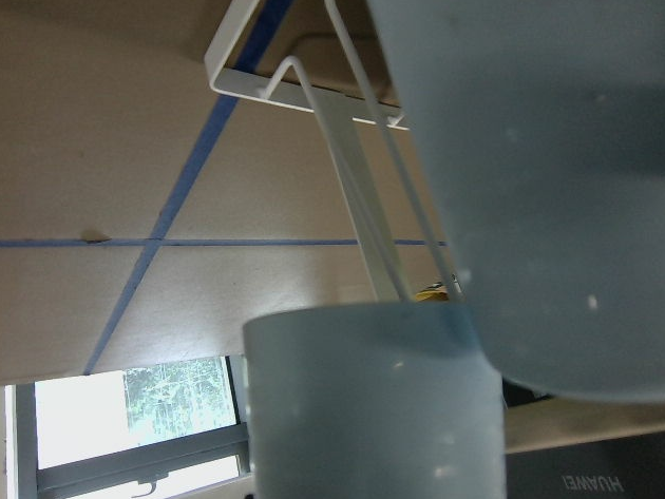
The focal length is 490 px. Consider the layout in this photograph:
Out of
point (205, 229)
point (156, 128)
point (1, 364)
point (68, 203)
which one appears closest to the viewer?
point (156, 128)

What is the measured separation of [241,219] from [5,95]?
6.68 inches

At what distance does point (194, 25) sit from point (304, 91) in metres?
0.060

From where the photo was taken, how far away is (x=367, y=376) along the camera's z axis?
0.091 metres

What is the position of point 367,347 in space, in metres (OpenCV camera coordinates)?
(0.007, 0.018, 0.092)

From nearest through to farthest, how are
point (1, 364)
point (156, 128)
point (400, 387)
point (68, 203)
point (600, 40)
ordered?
1. point (600, 40)
2. point (400, 387)
3. point (156, 128)
4. point (68, 203)
5. point (1, 364)

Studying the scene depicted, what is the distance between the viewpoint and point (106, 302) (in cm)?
42.3

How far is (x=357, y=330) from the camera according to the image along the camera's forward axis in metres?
0.092

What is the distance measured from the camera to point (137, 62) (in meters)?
0.195

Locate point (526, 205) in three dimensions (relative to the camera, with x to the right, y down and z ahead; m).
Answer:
(0.030, -0.007, 0.074)

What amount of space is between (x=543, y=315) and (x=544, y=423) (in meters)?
0.087

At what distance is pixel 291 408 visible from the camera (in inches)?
3.82

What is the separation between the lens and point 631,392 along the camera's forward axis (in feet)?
0.228

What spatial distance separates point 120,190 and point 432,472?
24.0cm

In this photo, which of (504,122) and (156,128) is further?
(156,128)

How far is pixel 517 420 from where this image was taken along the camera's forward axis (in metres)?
0.154

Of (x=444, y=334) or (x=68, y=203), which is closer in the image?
(x=444, y=334)

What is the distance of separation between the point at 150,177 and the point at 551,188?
0.241 meters

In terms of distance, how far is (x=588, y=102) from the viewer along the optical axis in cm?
6.7

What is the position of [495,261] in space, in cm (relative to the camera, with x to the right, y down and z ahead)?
(2.7, 0.2, 8.2)

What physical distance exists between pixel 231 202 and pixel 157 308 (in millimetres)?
206

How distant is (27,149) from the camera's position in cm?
22.4

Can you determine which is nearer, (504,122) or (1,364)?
(504,122)
